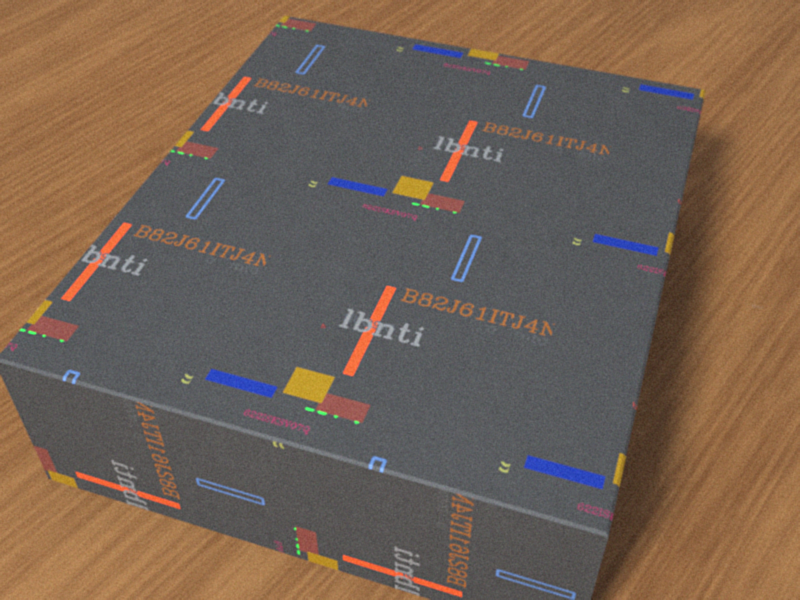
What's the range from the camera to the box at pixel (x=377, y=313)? around 27.8 cm
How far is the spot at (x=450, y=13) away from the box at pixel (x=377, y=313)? around 28.5 cm
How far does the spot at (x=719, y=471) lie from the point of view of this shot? around 31.0 cm
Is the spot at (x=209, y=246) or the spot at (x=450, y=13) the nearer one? the spot at (x=209, y=246)
